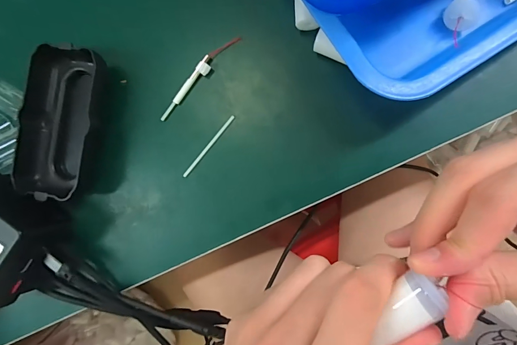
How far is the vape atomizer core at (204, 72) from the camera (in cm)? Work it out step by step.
Edges: (237, 37), (160, 121)
Physical size ≈ 8.8 cm
Size in the image = sqrt((237 - 160)^2 + (121 - 37)^2) = 114 px
Focal length ≈ 320 px
Distance from the camera = focal length * physical size / size in the image = 320 * 8.8 / 114 = 24.7 cm
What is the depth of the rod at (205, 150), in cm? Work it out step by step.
Edges: (234, 115), (183, 178)
Physical size ≈ 6.3 cm
Size in the image = sqrt((234 - 183)^2 + (178 - 115)^2) = 81 px
Distance from the camera = focal length * physical size / size in the image = 320 * 6.3 / 81 = 24.9 cm
